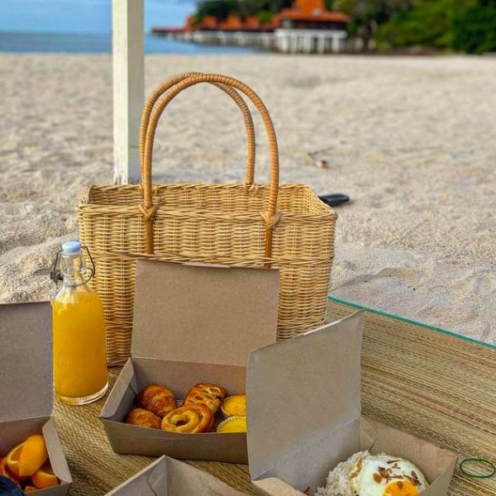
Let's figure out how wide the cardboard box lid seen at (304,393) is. Approximately 0.16 metres.
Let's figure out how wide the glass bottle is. Approximately 0.07 metres.
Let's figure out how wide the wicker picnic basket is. Approximately 0.37 metres.
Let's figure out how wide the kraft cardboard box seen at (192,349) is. Approximately 0.17 metres.
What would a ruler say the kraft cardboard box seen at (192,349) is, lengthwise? Approximately 0.28 metres.
